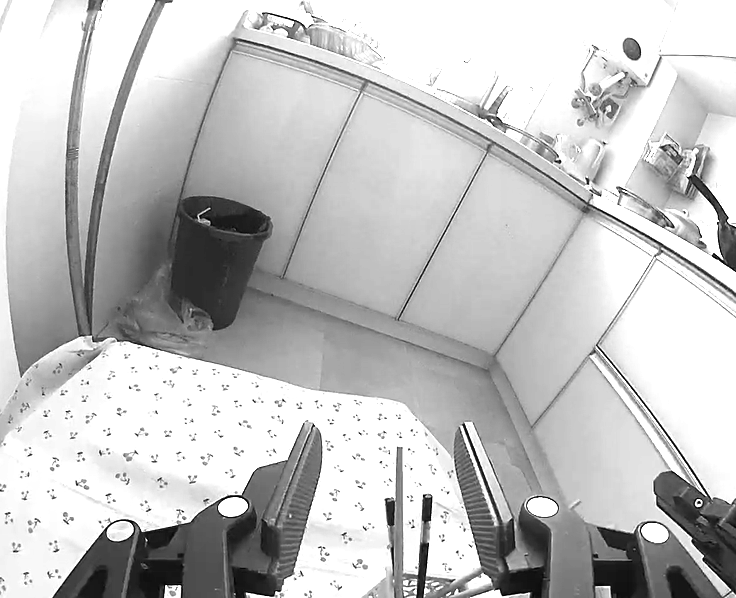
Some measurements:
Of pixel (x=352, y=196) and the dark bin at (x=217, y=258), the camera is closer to the dark bin at (x=217, y=258).
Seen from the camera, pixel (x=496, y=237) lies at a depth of 119 cm.
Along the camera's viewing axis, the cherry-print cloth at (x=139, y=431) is 37 cm out.
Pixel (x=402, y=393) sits 112 cm from the camera.
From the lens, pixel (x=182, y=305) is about 90 cm away.
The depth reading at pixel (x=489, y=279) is 126 cm.
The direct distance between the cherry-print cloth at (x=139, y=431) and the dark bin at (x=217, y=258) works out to 57 cm.
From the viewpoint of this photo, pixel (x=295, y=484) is 9 cm away.
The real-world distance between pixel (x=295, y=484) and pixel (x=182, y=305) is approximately 93 cm.
